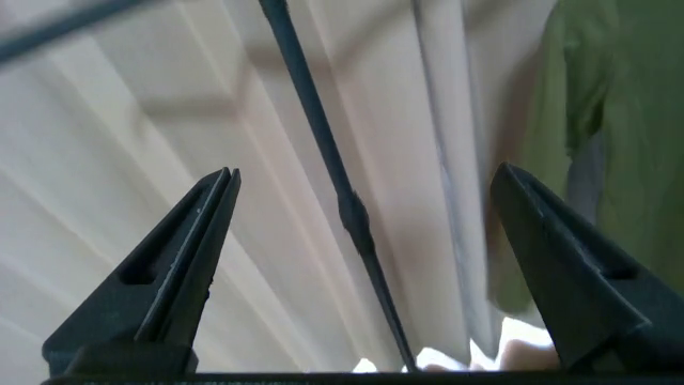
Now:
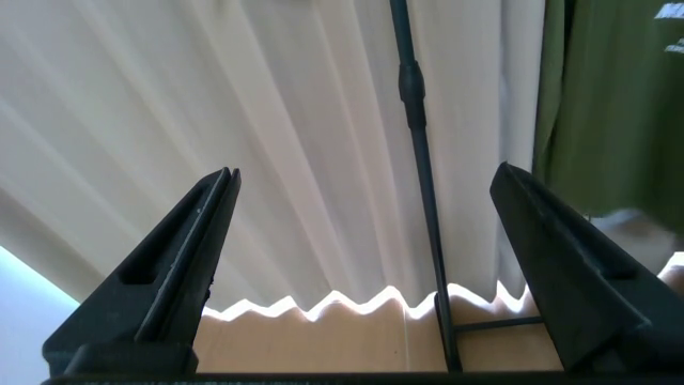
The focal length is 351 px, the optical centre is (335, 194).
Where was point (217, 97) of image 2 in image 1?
[150, 215]
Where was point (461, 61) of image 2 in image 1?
[401, 158]
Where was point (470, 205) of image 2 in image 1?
[432, 283]
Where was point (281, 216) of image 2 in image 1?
[238, 317]
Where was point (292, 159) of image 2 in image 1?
[241, 264]
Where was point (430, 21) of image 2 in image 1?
[364, 125]
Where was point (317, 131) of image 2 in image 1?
[264, 234]
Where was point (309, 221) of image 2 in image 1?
[269, 318]
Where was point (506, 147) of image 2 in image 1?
[457, 228]
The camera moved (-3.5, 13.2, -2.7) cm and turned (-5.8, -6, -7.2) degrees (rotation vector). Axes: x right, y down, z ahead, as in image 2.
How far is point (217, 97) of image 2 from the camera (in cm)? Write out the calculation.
Same point in image 1: (150, 215)
Lens distortion: small
Corrected for the turn = (150, 215) rotated by (5.8, 6, 7.2) degrees = (195, 159)
Shift in y = 159 - 97 = 62 px
Pixels from centre = 159 - 194 = -35 px
Depth = (focal length * move down - pixels from centre * move ahead) / shift = (351 * 13.2 - (-35) * (-2.7)) / 62 = (4633.2 - 94.5) / 62 = 4538.7 / 62 = 73.2 cm
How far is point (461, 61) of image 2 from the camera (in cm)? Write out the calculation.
Same point in image 1: (401, 158)
Lens distortion: small
Corrected for the turn = (401, 158) rotated by (5.8, 6, 7.2) degrees = (448, 132)
Shift in y = 132 - 61 = 71 px
Pixels from centre = 132 - 194 = -62 px
Depth = (focal length * move down - pixels from centre * move ahead) / shift = (351 * 13.2 - (-62) * (-2.7)) / 71 = (4633.2 - 167.4) / 71 = 4465.8 / 71 = 62.9 cm
